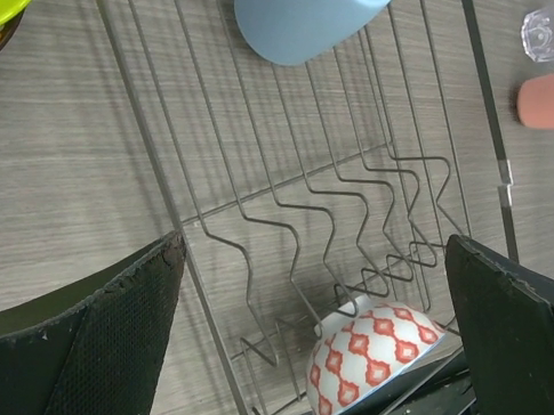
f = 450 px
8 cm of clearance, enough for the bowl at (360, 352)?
yes
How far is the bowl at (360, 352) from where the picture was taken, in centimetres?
29.1 cm
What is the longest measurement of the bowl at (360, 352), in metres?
0.092 m
